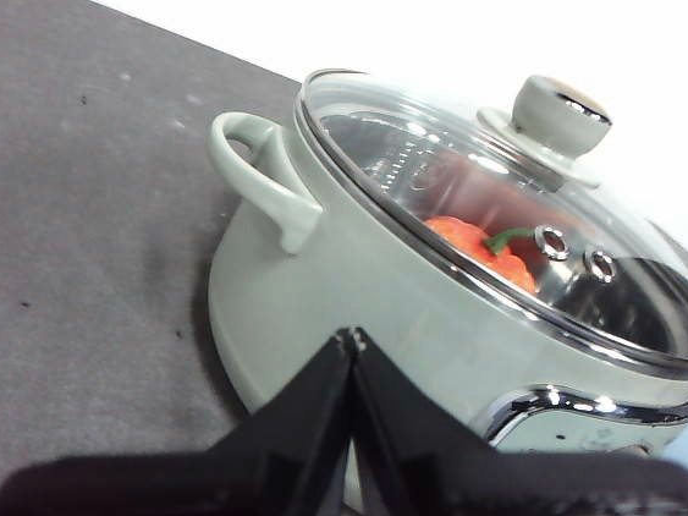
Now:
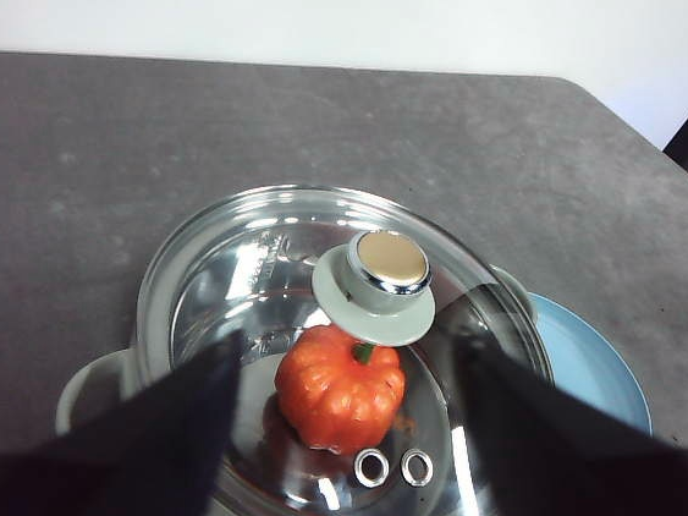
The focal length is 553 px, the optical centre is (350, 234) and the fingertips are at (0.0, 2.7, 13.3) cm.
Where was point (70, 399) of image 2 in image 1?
[224, 129]
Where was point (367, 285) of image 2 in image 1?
[553, 102]
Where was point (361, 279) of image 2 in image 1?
[547, 96]
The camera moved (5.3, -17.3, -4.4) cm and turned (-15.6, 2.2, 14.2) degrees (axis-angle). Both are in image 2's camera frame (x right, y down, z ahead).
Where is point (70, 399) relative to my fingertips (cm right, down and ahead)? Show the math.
In image 1: (224, 129)
Lens distortion: small
Corrected for the turn = (224, 129) rotated by (15.6, -2.2, -14.2) degrees = (145, 2)
Parallax in y = 2 − 399 = -397 px
Pixels from centre = 2 − 234 = -232 px
Depth = (focal length × move down − pixels from centre × move ahead) / parallax = (553 × (-17.3) − (-232) × (-4.4)) / (-397) = (-9566.9 − 1020.8) / (-397) = -10587.7 / (-397) = 26.7 cm
Right of the camera = (x − centre x) × depth / focal length = (70 − 350) × 26.7 / 553 = -13.5 cm
Down from the camera = (y − centre y) × depth / focal length = (399 − 234) × 26.7 / 553 = 8.0 cm
Offset = (right, down, depth) − fingertips = (-13.5, 8.0, 26.7) − (0.0, 2.7, 13.3) = (-13.5, 5.3, 13.4) cm
Between the fingers? no
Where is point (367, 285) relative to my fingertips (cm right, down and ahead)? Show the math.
In image 1: (553, 102)
Lens distortion: small
Corrected for the turn = (553, 102) rotated by (15.6, -2.2, -14.2) degrees = (490, -119)
Parallax in y = -119 − 285 = -404 px
Pixels from centre = -119 − 234 = -353 px
Depth = (focal length × move down − pixels from centre × move ahead) / parallax = (553 × (-17.3) − (-353) × (-4.4)) / (-404) = (-9566.9 − 1553.2) / (-404) = -11120.1 / (-404) = 27.5 cm
Right of the camera = (x − centre x) × depth / focal length = (367 − 350) × 27.5 / 553 = 0.8 cm
Down from the camera = (y − centre y) × depth / focal length = (285 − 234) × 27.5 / 553 = 2.5 cm
Offset = (right, down, depth) − fingertips = (0.8, 2.5, 27.5) − (0.0, 2.7, 13.3) = (0.8, -0.2, 14.2) cm
Between the fingers? no
